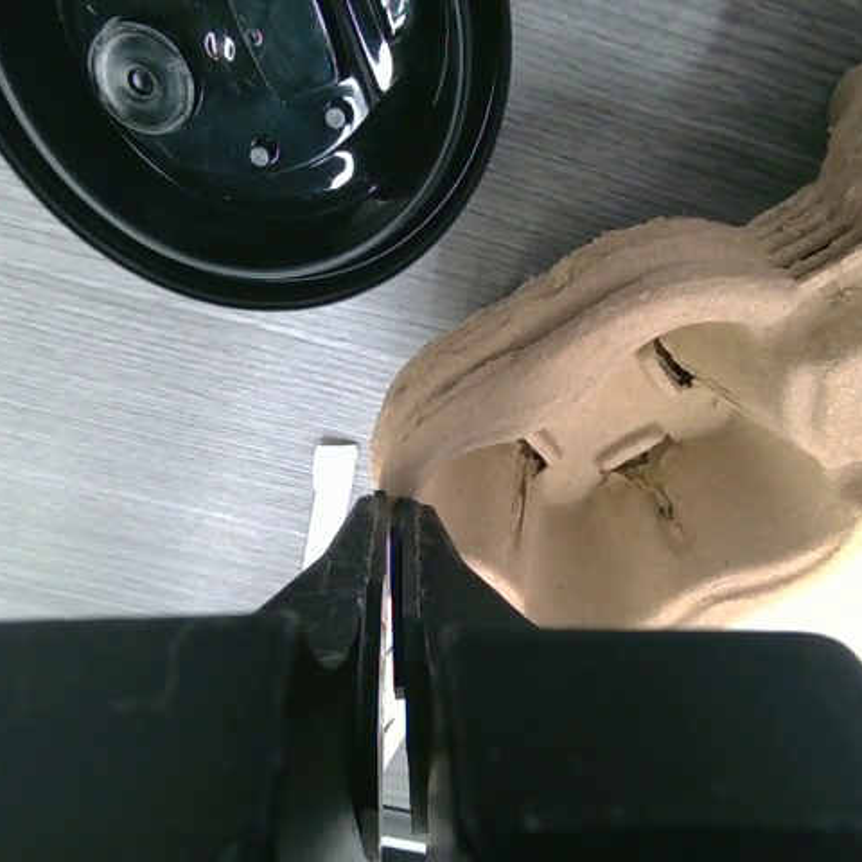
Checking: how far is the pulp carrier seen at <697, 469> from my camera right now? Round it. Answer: 7 in from the camera.
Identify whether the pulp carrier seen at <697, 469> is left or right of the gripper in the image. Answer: right
